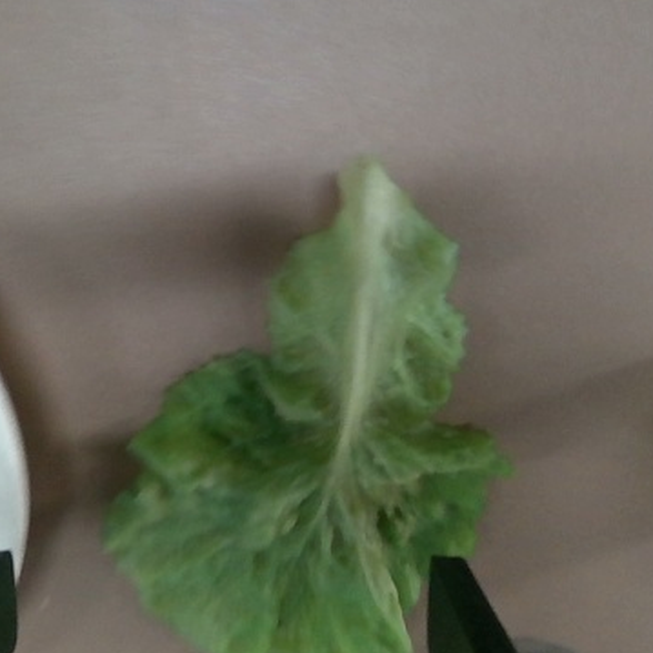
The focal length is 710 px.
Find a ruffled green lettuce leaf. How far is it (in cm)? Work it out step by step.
Pixel: (317, 499)
Edge pixels: (195, 643), (461, 317)
Span in pixels = √((461 - 195)² + (643 - 317)²) = 421 px
Actual span ≈ 14.1 cm
Distance from the camera = focal length × actual span / span in pixels = 710 × 14.1 / 421 = 23.8 cm
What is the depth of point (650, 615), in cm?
24.9
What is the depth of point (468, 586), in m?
0.133
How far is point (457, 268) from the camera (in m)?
0.219
